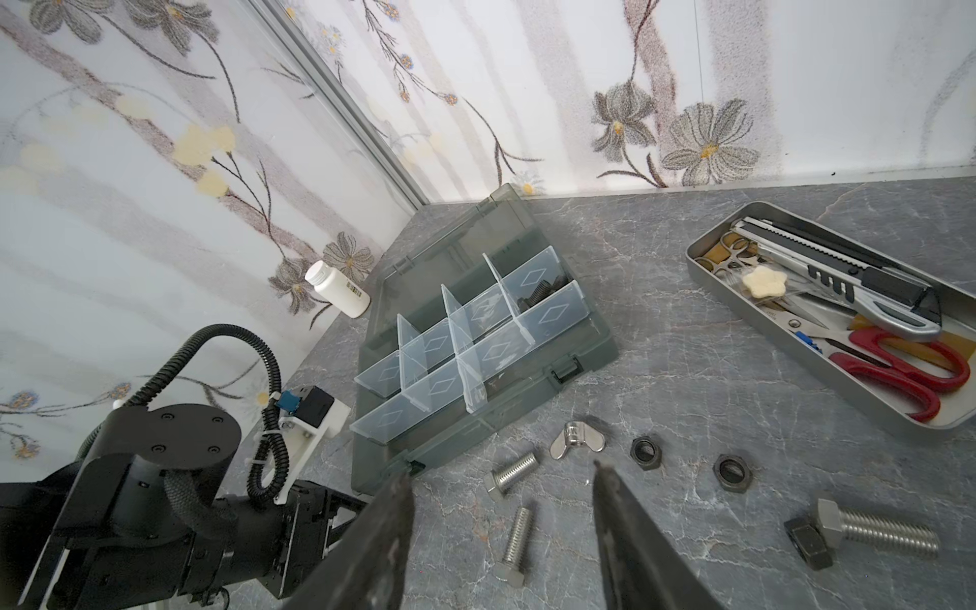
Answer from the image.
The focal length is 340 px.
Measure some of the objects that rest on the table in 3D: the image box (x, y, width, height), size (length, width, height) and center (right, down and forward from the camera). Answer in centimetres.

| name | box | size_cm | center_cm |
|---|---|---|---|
| silver metal bolt | [495, 507, 37, 81] | [4.8, 1.7, 2.2] | [2.5, 17.9, 28.1] |
| silver metal bolt | [484, 451, 54, 51] | [4.7, 1.8, 2.3] | [2.3, 14.2, 31.5] |

